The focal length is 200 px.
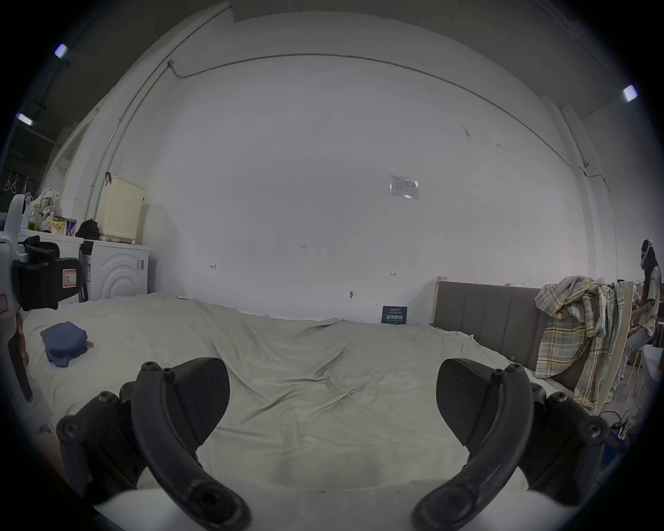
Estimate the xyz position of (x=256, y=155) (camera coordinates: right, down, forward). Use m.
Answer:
(-0.572, -0.839, 1.269)

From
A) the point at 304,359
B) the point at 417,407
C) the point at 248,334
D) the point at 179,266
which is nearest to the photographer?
the point at 417,407

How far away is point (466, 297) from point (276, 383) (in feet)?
3.183

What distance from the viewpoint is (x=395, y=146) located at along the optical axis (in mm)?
1317

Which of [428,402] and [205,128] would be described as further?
[205,128]

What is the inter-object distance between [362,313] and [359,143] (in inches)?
49.07

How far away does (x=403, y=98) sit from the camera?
4.398ft

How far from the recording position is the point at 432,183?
1.317 meters

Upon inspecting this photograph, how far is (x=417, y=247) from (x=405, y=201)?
34.4cm

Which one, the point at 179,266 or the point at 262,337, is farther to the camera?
the point at 179,266

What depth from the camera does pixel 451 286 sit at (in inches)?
41.28

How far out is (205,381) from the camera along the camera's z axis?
6.5 centimetres

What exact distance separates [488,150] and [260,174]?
2180mm

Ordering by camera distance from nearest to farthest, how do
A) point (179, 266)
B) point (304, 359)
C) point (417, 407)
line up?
point (417, 407)
point (304, 359)
point (179, 266)

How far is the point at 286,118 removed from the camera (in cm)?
128.4

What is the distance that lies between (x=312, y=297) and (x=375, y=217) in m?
0.682

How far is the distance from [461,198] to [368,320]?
122.0 centimetres

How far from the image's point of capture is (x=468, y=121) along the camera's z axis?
136.3 centimetres

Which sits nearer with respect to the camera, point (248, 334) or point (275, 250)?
point (248, 334)

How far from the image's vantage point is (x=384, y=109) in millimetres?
1325

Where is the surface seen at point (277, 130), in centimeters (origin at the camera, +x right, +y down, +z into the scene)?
(-42.7, -106.8, 127.9)

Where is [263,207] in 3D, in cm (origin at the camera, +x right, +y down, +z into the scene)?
(-47.2, -40.3, 126.4)

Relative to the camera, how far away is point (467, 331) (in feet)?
2.608
